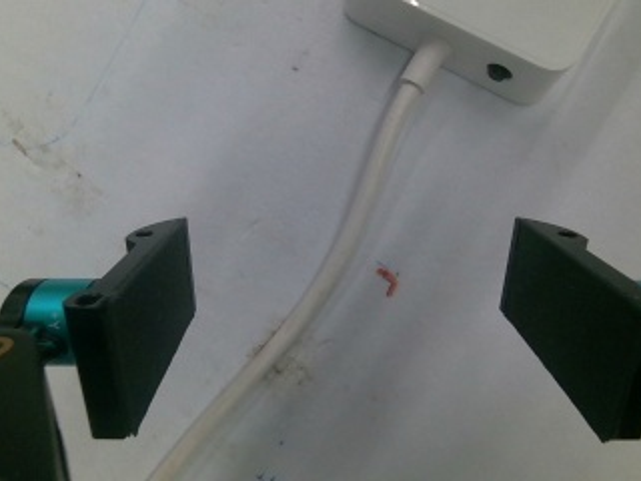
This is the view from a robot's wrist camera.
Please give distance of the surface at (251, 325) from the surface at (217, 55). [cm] 11.4
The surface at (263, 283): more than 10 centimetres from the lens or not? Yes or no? yes
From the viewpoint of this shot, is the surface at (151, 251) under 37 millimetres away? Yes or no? no
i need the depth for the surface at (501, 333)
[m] 0.161
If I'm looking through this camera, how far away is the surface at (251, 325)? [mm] 173
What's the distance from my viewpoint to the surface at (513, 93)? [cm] 15.8
